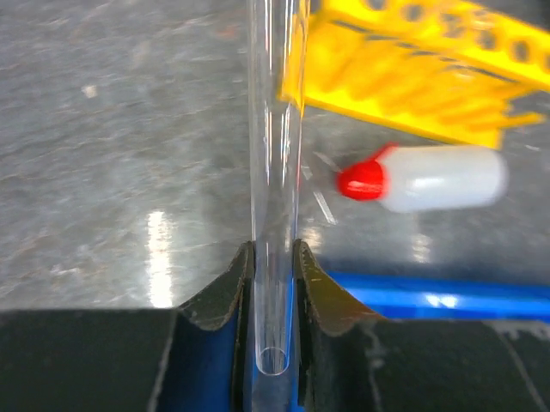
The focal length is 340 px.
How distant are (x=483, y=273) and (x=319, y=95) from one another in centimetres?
26.2

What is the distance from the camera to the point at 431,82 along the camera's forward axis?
32.6 cm

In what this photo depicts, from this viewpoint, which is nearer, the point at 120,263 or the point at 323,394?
the point at 323,394

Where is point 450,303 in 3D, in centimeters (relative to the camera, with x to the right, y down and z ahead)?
(13.1, 7.4, 25.6)

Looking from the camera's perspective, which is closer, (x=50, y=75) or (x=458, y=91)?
(x=50, y=75)

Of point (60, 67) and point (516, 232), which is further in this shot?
point (516, 232)

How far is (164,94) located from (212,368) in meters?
0.278

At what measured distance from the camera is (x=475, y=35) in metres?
0.250

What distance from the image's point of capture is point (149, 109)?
0.285m

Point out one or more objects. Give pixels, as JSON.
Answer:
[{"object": "clear glass tube", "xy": [273, 129]}]

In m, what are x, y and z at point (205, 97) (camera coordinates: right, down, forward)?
(-0.065, -0.096, 0.295)

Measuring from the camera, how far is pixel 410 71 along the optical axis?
1.049 feet

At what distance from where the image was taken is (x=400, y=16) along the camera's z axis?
0.773 feet

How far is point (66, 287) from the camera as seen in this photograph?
27.5cm

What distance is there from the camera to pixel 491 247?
0.367 metres

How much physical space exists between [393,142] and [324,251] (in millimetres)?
129

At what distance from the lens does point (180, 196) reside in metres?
0.293

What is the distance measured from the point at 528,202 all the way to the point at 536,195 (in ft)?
0.049
